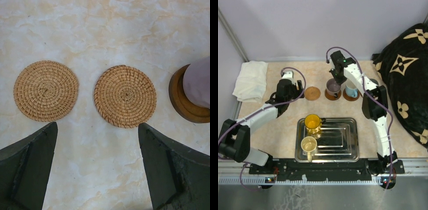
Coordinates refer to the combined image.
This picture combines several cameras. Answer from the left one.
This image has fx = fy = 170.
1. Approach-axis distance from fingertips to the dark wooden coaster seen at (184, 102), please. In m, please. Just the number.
0.112
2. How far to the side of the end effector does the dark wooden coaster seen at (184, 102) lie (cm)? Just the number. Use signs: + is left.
-14.9
